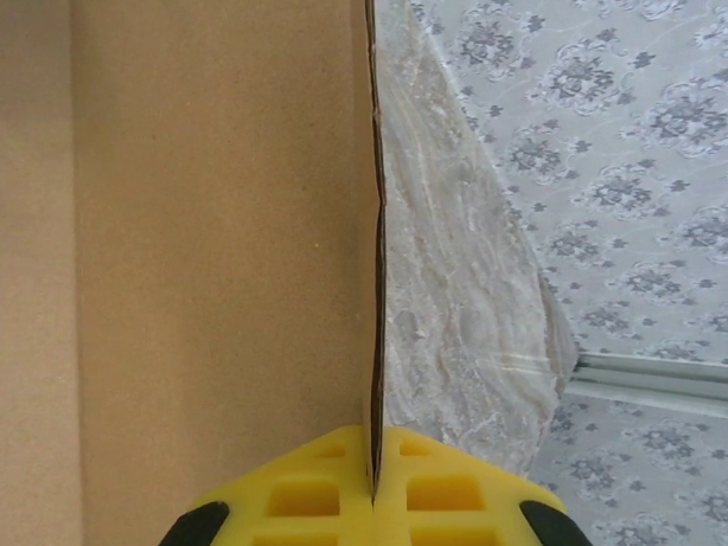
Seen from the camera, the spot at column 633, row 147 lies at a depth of 394 millimeters.
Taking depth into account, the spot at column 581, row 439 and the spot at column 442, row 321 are 300 millimeters apart.
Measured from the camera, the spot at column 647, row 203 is 421 millimeters away.
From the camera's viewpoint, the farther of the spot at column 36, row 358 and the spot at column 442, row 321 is the spot at column 442, row 321.
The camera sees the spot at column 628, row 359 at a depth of 568 millimeters.
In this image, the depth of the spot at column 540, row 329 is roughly 513 millimeters.
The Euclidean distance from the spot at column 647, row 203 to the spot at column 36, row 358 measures 472 millimeters.
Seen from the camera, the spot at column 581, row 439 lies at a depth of 562 millimeters.
